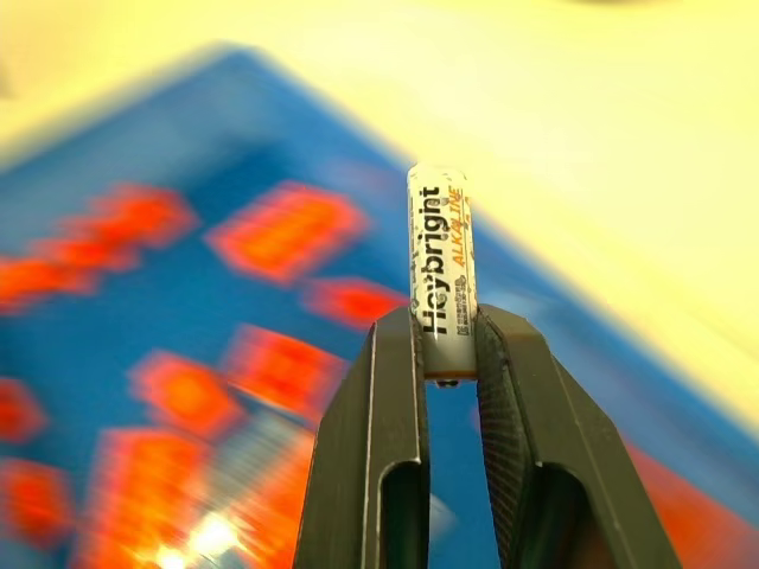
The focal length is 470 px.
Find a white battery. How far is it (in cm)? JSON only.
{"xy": [444, 287], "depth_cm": 9.6}
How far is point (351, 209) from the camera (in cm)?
23.0
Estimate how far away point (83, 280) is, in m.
0.232
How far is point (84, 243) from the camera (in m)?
0.241
